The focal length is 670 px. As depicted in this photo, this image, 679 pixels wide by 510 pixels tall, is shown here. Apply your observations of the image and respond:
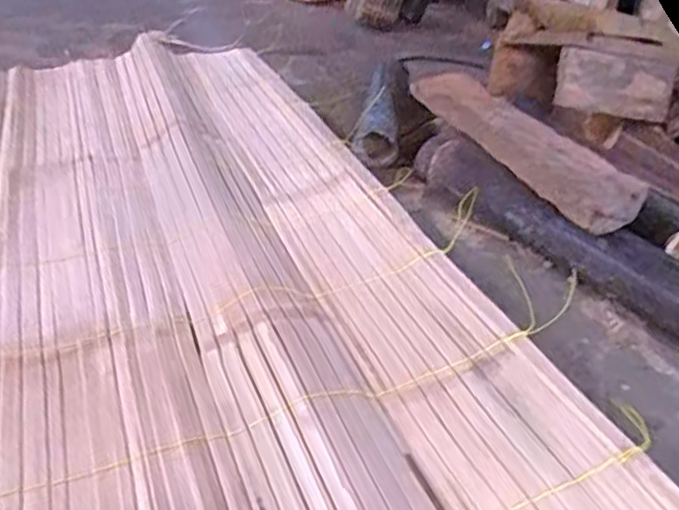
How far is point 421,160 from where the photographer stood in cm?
107.1

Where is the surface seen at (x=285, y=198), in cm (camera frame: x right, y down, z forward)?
(-8.5, -8.9, 106.3)

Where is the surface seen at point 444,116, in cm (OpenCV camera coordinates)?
(16.9, -22.4, 108.5)

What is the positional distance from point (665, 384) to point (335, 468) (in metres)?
0.41

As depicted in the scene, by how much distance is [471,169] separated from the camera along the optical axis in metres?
1.00

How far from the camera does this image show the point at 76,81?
1319 millimetres

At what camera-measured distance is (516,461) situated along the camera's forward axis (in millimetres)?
638

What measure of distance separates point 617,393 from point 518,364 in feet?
0.44

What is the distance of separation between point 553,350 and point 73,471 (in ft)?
1.76

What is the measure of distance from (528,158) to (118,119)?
2.381 ft

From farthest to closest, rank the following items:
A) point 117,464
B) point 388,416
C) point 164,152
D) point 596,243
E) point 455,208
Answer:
point 164,152
point 455,208
point 596,243
point 388,416
point 117,464

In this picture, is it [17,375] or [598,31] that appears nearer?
[17,375]

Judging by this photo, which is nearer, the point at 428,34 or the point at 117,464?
the point at 117,464

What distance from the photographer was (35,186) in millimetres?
1026

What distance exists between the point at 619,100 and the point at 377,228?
410 mm

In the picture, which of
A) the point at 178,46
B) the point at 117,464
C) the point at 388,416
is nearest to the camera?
the point at 117,464

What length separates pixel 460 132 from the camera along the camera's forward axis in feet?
3.44

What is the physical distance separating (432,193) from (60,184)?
573 millimetres

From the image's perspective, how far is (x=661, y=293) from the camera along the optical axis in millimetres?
828

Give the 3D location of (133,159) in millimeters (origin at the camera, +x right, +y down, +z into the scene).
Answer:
(-344, -160, 1123)

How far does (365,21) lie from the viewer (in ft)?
5.38

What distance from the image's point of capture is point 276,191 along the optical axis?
107.5cm

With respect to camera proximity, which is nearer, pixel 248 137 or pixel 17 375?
pixel 17 375
